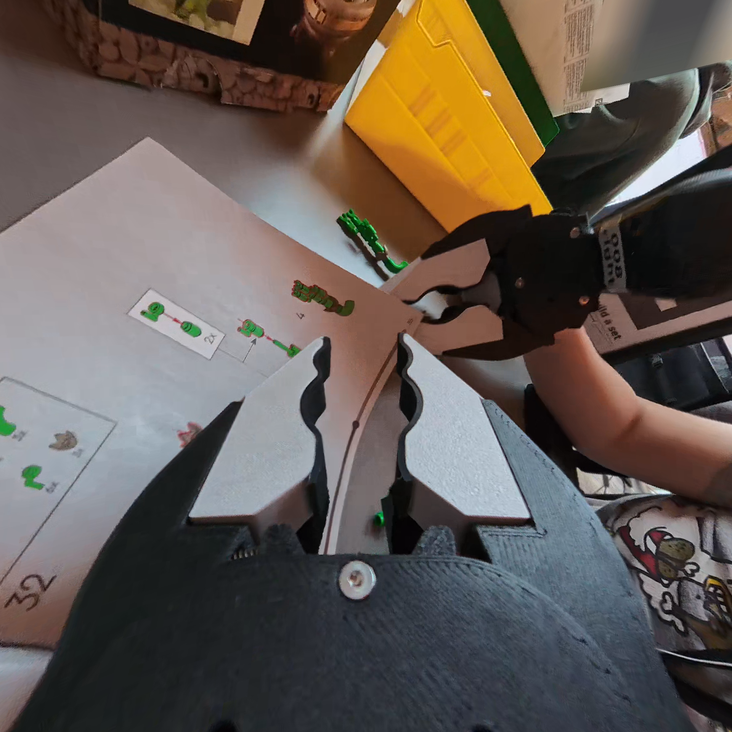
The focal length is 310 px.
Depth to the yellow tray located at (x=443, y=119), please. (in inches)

About 10.8 in

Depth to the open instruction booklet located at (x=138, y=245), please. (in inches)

About 5.5 in

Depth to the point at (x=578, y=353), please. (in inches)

About 12.2 in

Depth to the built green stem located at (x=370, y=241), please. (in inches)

About 9.9 in

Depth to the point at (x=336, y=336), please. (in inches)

About 7.9 in

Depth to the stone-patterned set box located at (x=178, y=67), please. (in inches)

About 6.5 in

